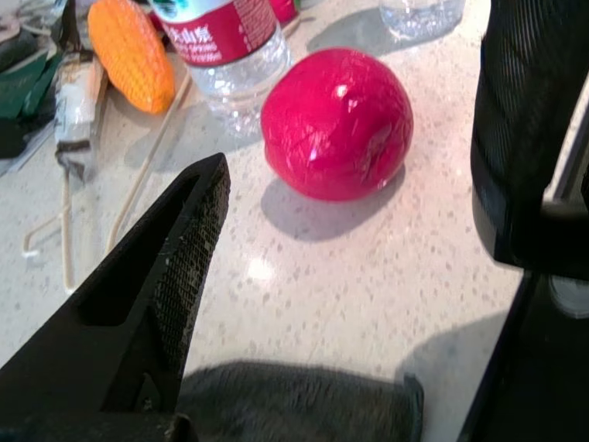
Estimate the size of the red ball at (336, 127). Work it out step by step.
True size ≈ 7.7 cm
Edge pixels: (289, 184), (387, 67)
Size in pixels = √((387 - 289)² + (184 - 67)²) = 153 px
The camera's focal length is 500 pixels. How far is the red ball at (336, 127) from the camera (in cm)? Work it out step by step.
Depth = focal length · true size / size in pixels = 500 · 7.7 / 153 = 25.2 cm
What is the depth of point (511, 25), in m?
0.109
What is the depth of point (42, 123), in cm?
39.4
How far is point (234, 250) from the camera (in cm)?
28.1
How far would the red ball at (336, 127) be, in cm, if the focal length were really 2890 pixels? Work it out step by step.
Depth = focal length · true size / size in pixels = 2890 · 7.7 / 153 = 145.4 cm
